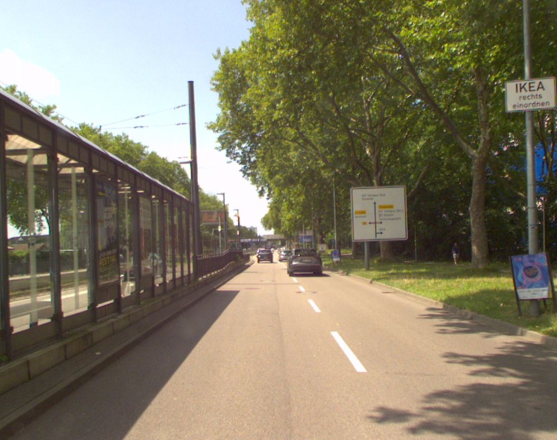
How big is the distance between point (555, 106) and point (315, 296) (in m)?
8.53

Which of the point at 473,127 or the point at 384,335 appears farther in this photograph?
the point at 473,127

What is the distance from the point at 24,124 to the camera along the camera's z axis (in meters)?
5.97

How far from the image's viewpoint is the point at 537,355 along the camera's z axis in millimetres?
7324

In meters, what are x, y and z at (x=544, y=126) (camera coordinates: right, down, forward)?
(20.84, -7.20, 42.86)

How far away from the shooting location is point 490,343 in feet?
27.1

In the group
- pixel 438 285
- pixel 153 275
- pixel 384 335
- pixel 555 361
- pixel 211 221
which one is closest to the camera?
pixel 555 361

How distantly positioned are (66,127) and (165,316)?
4.31 m

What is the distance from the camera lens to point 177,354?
24.0 ft

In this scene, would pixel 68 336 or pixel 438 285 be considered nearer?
pixel 68 336

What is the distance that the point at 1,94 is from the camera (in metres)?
5.45

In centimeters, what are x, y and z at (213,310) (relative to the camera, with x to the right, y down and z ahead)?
(-167, 222, 1268)

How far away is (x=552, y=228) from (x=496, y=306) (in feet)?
99.0

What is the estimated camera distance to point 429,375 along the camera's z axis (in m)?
6.20

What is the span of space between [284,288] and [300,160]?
25.1 m

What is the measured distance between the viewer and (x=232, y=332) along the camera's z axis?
9.26 meters

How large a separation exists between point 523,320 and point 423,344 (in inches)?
102

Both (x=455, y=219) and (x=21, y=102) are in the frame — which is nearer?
(x=21, y=102)

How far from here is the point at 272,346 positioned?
806 cm

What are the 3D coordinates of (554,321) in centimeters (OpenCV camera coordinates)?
(468, 173, 912)

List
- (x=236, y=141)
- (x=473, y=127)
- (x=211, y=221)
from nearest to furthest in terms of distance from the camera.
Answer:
(x=473, y=127)
(x=211, y=221)
(x=236, y=141)

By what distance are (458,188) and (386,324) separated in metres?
45.8

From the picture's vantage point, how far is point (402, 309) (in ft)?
42.3
